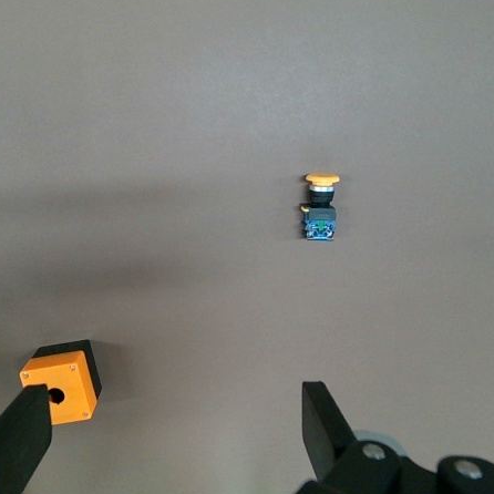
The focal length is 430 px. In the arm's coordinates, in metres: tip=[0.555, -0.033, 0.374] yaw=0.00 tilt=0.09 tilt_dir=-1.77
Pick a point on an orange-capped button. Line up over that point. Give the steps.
Orange-capped button: at (321, 205)
Spot straight below the gripper: (197, 221)
Offset right in the picture ≈ 0.147 m
Offset up in the picture ≈ 0.021 m
Picture right, in the arm's axes = (cos(yaw), sin(yaw)) = (cos(0.00), sin(0.00)) = (1.000, 0.000)
Picture up, in the arm's axes = (-sin(yaw), cos(yaw)) = (0.000, 1.000)
Move = offset right · picture right + offset up · picture up = 0.147 · (1.000, 0.000) + 0.021 · (0.000, 1.000) = (0.147, 0.021) m
New position = tip + move = (0.555, -0.033) + (0.147, 0.021) = (0.702, -0.012) m
Length of the move = √(0.147² + 0.021²) = 0.148 m
Already lined up (within 0.02 m)? 0.148 ≥ 0.02, so no
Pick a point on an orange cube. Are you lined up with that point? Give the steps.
Orange cube: at (63, 379)
Spot straight below the gripper: (197, 221)
Offset right in the picture ≈ -0.162 m
Offset up in the picture ≈ -0.179 m
Picture right, in the arm's axes = (cos(yaw), sin(yaw)) = (cos(0.00), sin(0.00)) = (1.000, 0.000)
Picture up, in the arm's axes = (-sin(yaw), cos(yaw)) = (0.000, 1.000)
Move = offset right · picture right + offset up · picture up = -0.162 · (1.000, 0.000) + (-0.179) · (0.000, 1.000) = (-0.162, -0.179) m
New position = tip + move = (0.555, -0.033) + (-0.162, -0.179) = (0.393, -0.212) m
Length of the move = √((-0.162)² + (-0.179)²) = 0.241 m
Lined up (within 0.02 m)? 0.241 ≥ 0.02, so no
